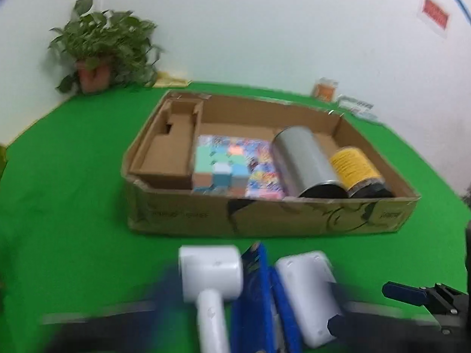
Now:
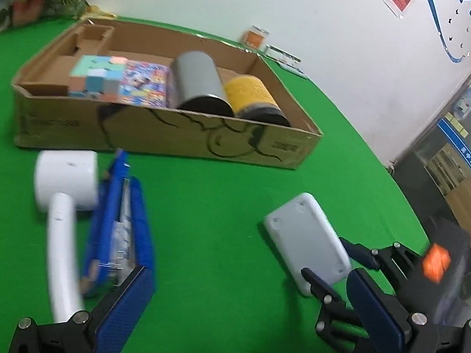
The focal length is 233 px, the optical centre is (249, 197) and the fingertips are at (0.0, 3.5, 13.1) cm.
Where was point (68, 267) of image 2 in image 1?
out of view
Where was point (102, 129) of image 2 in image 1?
[230, 220]
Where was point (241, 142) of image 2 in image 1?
[355, 219]
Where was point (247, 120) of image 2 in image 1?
[360, 199]
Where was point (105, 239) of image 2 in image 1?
[269, 332]
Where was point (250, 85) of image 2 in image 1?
[353, 160]
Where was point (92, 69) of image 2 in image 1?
[215, 164]
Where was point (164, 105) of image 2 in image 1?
[281, 190]
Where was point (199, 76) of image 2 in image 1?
[309, 159]
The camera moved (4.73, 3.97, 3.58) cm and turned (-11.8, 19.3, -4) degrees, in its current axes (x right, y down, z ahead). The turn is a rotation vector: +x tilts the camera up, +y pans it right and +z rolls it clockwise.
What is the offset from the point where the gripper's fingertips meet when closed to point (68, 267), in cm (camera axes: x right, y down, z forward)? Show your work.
Same point in image 1: out of view, so can't triangulate
Depth by eye ≈ 11.9 cm
Right of the camera ≈ -12.5 cm
Down from the camera ≈ 4.8 cm
Offset = (right, down, depth) − fingertips = (-12.5, 4.8, 11.9) − (0.0, 3.5, 13.1) = (-12.5, 1.3, -1.2) cm
Between the fingers? no
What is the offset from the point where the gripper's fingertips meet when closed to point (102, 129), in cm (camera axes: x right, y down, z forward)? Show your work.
Same point in image 1: (230, 220)
Lens distortion: too large to triangulate
Depth by eye ≈ 19.7 cm
Right of the camera ≈ -15.0 cm
Down from the camera ≈ -7.0 cm
Offset = (right, down, depth) − fingertips = (-15.0, -7.0, 19.7) − (0.0, 3.5, 13.1) = (-15.0, -10.5, 6.6) cm
Between the fingers? no
